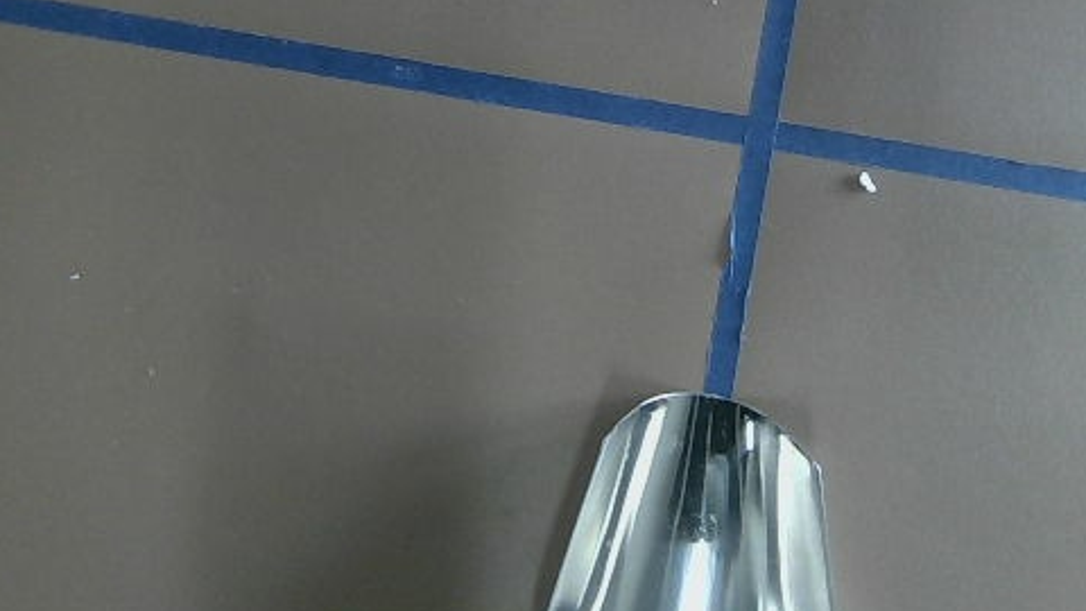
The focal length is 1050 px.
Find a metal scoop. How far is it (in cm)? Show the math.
Pixel: (693, 591)
Edges: (566, 554), (824, 554)
Apparent size = 824 − 566 = 258 px
Real size ≈ 8.3 cm
Depth = focal length × real size ÷ apparent size = 1050 × 8.3 ÷ 258 = 33.8 cm
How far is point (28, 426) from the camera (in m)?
0.34
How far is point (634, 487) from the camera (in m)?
0.33
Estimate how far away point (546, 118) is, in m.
0.35
